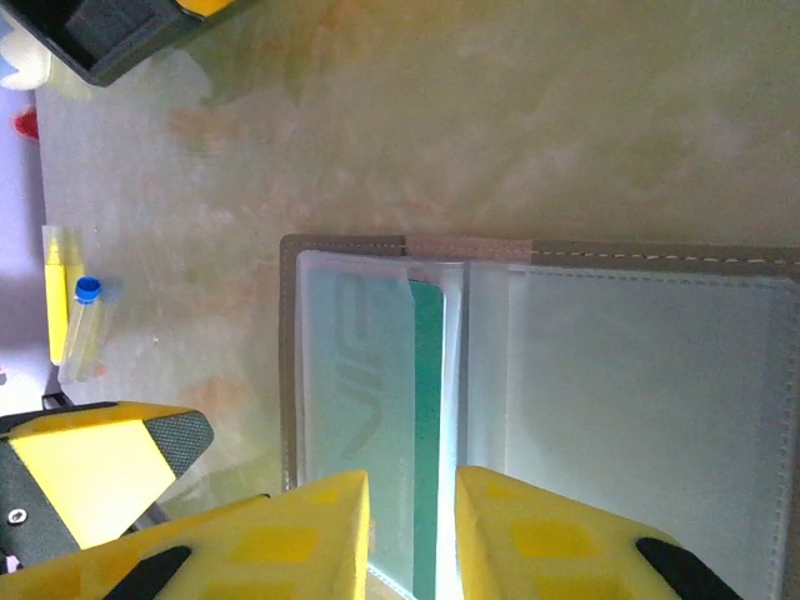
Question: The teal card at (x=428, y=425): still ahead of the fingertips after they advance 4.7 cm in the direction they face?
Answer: Nope.

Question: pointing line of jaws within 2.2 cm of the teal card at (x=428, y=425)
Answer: Yep.

